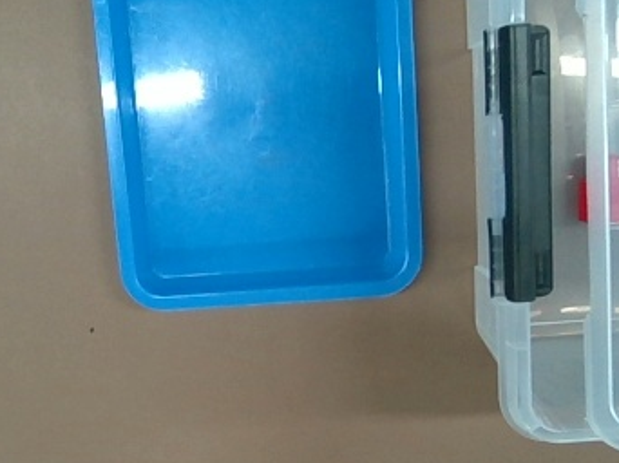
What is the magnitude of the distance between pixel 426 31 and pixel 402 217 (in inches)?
6.39

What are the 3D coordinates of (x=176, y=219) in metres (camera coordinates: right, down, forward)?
(-0.122, -0.011, 0.631)

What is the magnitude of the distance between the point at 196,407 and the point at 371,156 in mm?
286

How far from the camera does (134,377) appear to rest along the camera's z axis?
0.649 meters

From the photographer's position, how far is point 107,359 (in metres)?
0.645

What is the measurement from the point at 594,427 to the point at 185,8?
0.459 meters

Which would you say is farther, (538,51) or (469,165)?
(469,165)

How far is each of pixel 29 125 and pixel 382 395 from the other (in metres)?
0.409

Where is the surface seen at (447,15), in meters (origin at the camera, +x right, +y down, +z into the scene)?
(0.118, -0.186, 0.623)

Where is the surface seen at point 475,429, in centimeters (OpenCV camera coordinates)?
(15.5, 18.8, 67.2)

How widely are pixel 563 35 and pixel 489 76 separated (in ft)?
0.641

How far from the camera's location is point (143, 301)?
61.6cm

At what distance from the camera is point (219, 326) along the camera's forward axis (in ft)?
2.122

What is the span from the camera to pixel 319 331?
0.652m

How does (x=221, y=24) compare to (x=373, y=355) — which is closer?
(x=221, y=24)

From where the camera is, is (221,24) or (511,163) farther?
(221,24)

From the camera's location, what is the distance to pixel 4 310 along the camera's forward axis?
2.079ft

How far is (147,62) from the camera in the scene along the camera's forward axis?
612 millimetres

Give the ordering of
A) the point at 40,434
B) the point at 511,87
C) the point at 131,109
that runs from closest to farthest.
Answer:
1. the point at 511,87
2. the point at 131,109
3. the point at 40,434

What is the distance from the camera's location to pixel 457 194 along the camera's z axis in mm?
643

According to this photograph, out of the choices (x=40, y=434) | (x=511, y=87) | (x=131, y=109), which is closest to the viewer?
(x=511, y=87)

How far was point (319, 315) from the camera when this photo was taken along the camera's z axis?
65.0 centimetres

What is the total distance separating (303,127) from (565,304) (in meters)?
0.289
